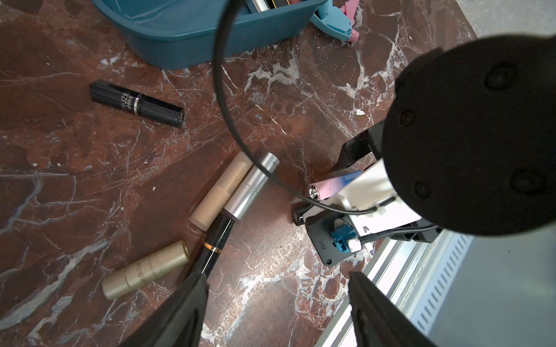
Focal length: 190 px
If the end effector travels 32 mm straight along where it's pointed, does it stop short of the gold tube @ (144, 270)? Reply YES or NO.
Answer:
YES.
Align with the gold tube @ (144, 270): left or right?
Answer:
Left.
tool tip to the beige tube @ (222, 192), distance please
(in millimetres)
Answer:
~120 mm.
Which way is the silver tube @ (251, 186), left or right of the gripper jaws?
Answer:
Left.
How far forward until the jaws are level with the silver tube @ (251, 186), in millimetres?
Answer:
~113 mm.
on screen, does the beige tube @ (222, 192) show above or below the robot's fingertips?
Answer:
Above.
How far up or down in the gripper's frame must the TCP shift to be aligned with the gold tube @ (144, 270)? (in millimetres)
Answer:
Down by 57 mm.
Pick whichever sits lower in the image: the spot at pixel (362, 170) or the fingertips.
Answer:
The fingertips.
